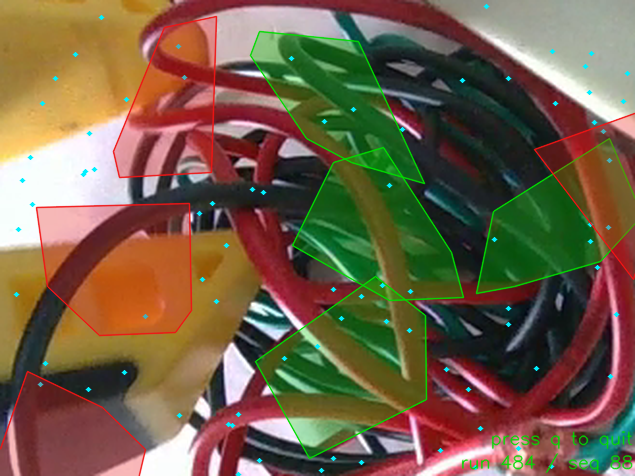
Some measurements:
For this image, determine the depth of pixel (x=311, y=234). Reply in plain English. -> 0.145 metres, roughly.
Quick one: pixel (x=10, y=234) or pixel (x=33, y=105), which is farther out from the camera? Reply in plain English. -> Farther: pixel (x=10, y=234)
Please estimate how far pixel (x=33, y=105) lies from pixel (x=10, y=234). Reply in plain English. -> Roughly 0.097 metres.
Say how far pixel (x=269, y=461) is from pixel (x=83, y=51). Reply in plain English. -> I get 0.087 metres.
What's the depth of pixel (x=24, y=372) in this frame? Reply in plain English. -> Depth: 0.101 metres.
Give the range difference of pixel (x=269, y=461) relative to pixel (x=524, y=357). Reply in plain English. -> by 0.028 metres
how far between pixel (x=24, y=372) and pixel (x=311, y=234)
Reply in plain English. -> About 0.060 metres, straight-line.
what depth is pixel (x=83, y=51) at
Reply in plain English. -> Around 0.150 metres.
